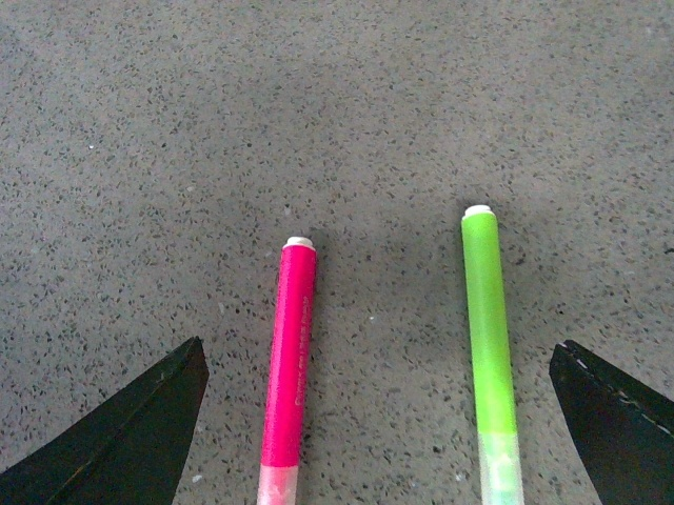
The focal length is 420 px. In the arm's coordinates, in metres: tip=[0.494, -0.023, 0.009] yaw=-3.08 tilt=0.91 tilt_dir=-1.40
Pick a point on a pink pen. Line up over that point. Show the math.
Pink pen: pixel (281, 437)
Where the gripper would land: (379, 382)
Offset right in the image ≈ -0.038 m
Offset up in the image ≈ -0.022 m
Image right, in the arm's axes = (cos(yaw), sin(yaw)) = (cos(-3.08), sin(-3.08)) = (-0.998, -0.062)
Image up, in the arm's axes = (-sin(yaw), cos(yaw)) = (0.062, -0.998)
Move = offset right · image right + offset up · image up = -0.038 · (-0.998, -0.062) + (-0.022) · (0.062, -0.998) = (0.037, 0.024) m
New position = tip + move = (0.494, -0.023) + (0.037, 0.024) = (0.531, 0.001) m
Distance to move = √(0.037² + 0.024²) = 0.044 m
Lined up to begin with (within 0.02 m)? 0.044 ≥ 0.02, so no
